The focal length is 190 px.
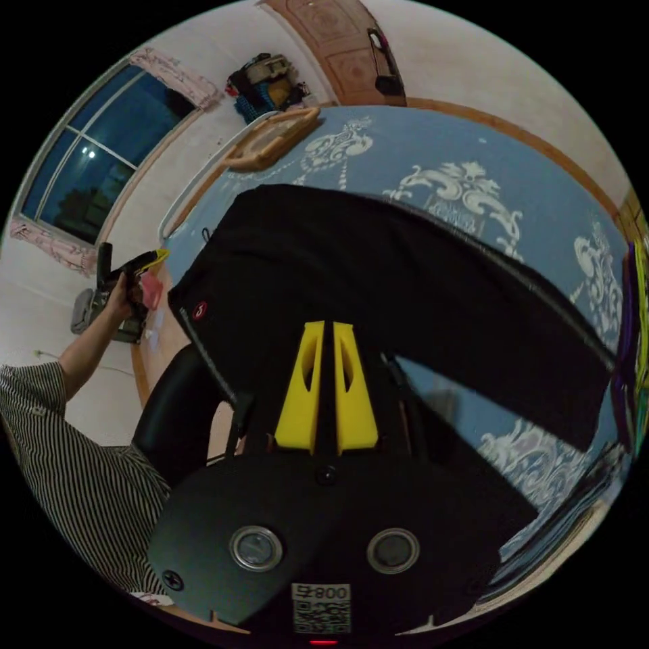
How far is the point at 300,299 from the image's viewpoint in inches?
10.44

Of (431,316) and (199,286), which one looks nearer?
(431,316)

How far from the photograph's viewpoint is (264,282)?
0.294 meters

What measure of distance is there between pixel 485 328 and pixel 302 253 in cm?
27.4

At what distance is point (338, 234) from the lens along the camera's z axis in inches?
10.58

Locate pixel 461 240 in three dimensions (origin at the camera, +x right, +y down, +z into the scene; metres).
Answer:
(0.187, -0.122, 0.199)

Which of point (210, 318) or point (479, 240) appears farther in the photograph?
point (210, 318)

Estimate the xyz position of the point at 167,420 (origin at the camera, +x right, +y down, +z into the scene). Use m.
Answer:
(-0.333, 0.192, 0.297)

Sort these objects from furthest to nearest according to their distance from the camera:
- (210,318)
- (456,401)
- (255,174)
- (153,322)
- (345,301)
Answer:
(153,322) → (255,174) → (210,318) → (345,301) → (456,401)

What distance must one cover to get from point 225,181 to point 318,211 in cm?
54.3

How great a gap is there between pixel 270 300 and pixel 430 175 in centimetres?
35.3

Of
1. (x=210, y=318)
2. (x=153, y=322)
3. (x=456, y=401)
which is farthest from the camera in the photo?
(x=153, y=322)

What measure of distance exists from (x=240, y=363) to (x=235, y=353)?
0.021m

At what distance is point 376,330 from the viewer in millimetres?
224

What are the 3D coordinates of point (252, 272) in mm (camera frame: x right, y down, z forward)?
(-123, -100, 308)

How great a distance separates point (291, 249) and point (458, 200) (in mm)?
285

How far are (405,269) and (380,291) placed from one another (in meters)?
0.045

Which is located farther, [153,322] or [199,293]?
[153,322]

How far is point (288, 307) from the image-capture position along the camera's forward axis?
0.883ft

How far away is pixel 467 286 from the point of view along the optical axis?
18.9cm

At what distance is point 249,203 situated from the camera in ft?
1.155

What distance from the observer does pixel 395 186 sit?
0.255m

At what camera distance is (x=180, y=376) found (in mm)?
343
